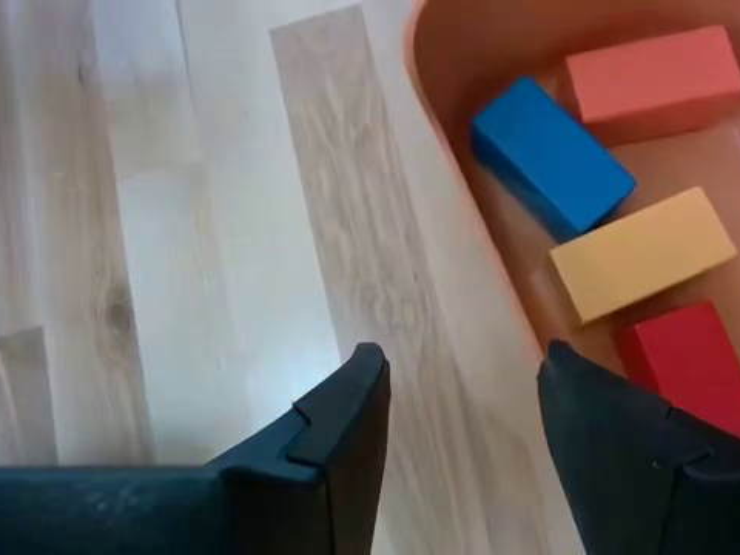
Q1. The gripper tips — how far from the orange-red block at (655, 85) (cm)?
A1. 14.5

Q2. How far does the arm still need to advance before the fingertips are even with the yellow-orange block at (652, 248) (cm)?
A2. 7.3

Q3. By how much, and which way, is the yellow-orange block at (652, 248) off to the side of the gripper (cm)?
A3. 7.3 to the right

Q4. Looking at the image, is the blue block at (537, 148) situated on the gripper's left or right?
A4. right

Q5. Is my end effector aligned on the red rectangular wooden block at (674, 347) inside 5 centimetres? Return a boolean.
A5. False

Q6. Distance from the jaw tips to the red rectangular wooden block at (674, 347) along the approach axis (cm)?
A6. 5.5

Q7. Which vertical adjustment, up or down in the camera picture, aims the jaws straight at the blue block at (537, 148)?
A7. up

Q8. how far ahead of the gripper tips is the blue block at (537, 148) along its axis
I need it in cm.
A8. 9.6

